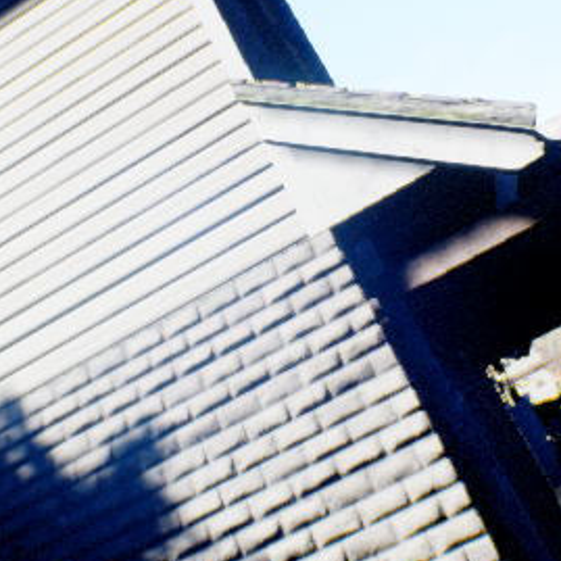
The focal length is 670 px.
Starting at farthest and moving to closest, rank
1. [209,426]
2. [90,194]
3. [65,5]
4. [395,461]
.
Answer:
[65,5] → [90,194] → [209,426] → [395,461]

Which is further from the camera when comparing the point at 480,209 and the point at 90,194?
the point at 480,209

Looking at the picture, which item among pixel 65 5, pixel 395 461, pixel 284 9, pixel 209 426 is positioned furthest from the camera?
pixel 284 9

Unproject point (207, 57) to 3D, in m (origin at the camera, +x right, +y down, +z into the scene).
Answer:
(-0.48, -1.49, 4.19)

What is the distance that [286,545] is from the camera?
11.8 feet

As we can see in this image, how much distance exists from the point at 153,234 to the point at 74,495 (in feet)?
5.00

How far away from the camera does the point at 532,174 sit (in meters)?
3.61

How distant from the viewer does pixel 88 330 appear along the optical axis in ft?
13.6

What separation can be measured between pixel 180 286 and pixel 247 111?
3.67 feet

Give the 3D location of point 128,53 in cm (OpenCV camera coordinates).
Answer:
(-106, -159, 440)

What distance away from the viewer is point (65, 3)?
4.66 metres

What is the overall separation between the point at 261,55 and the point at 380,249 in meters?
1.64

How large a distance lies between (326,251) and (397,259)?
1474mm

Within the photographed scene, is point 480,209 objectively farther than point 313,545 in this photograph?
Yes

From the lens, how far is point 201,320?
12.9 feet

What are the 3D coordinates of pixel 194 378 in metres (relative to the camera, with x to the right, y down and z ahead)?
(-0.48, 0.51, 3.89)

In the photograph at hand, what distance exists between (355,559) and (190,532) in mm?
871

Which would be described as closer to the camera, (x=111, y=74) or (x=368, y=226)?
(x=368, y=226)

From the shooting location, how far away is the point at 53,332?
13.9 ft

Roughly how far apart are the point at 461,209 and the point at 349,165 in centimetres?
120

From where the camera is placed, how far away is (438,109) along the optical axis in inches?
136

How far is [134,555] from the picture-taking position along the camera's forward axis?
3.85 meters

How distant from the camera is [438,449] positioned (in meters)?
3.44
